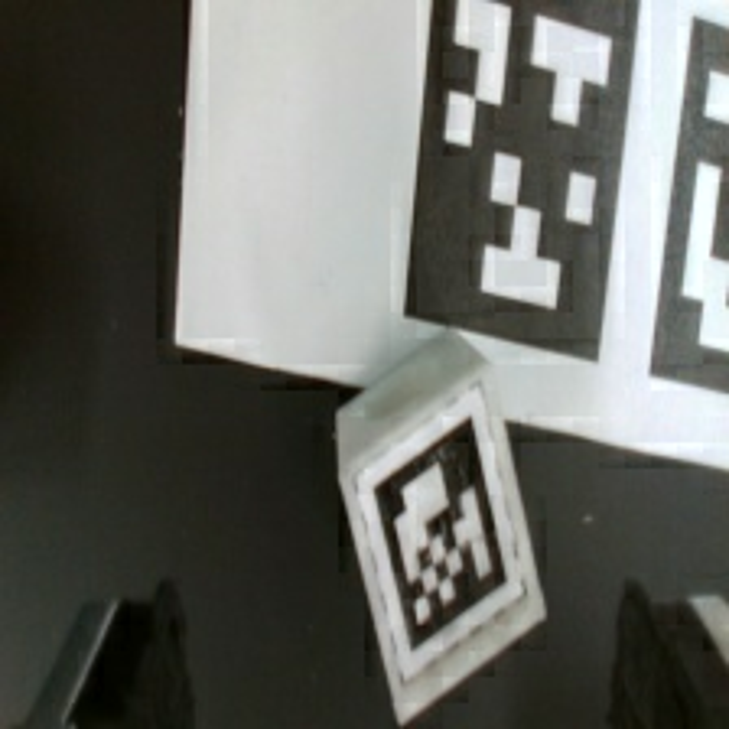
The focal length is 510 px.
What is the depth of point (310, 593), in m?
0.13
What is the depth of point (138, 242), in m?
0.12
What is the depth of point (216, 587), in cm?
12.4
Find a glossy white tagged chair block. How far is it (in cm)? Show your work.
Pixel: (427, 480)
Endpoints: (358, 543), (520, 504)
Apparent span = √((520 - 358)² + (543 - 504)²) = 167 px
Real span ≈ 3.0 cm
Distance = focal length × real span / apparent span = 510 × 3.0 / 167 = 9.2 cm
